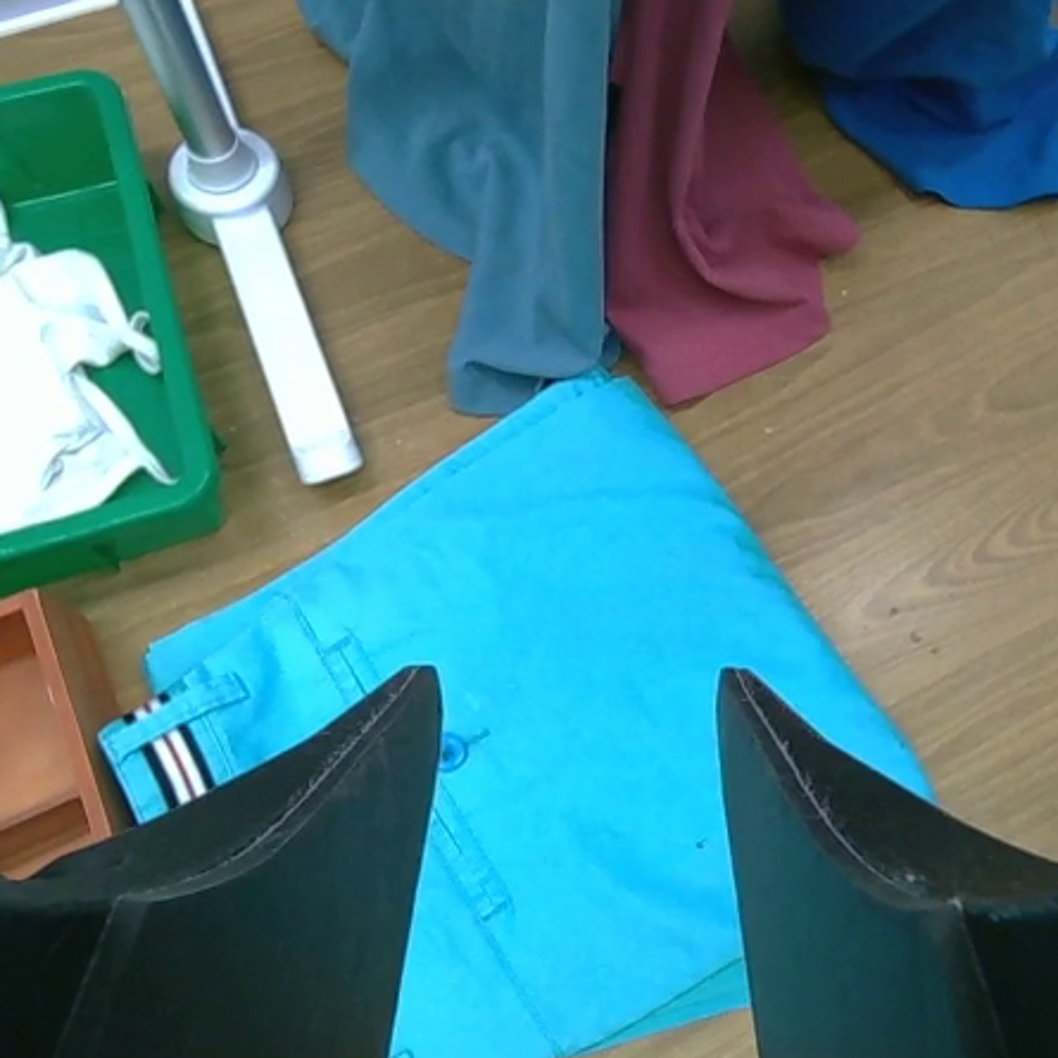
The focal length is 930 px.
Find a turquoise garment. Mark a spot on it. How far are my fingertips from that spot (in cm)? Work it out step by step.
Where the fingertips would meet: pixel (577, 690), depth ≈ 14.9 cm
Turquoise garment: pixel (576, 574), depth ≈ 42.1 cm
Forward = object depth − fingertip depth = 42.1 − 14.9 = 27.2 cm
Right of the fingertips ≈ -1.2 cm
Down from the fingertips ≈ -1.8 cm
Distance = √(forward² + right² + down²) = √(27.2² + (-1.2)² + (-1.8)²) = 27.3 cm
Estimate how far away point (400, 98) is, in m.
0.512
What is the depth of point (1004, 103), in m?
0.520
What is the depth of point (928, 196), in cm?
54.0
